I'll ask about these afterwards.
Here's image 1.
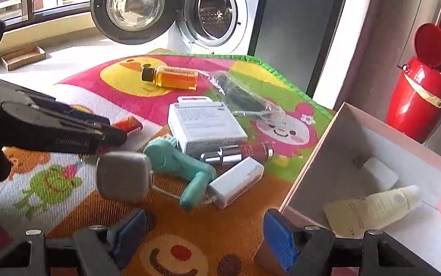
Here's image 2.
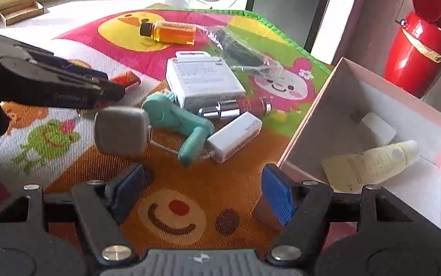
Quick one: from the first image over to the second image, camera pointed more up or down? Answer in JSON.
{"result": "down"}
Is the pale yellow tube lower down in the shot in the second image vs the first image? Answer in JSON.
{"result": "no"}
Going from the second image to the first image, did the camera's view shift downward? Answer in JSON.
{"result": "no"}
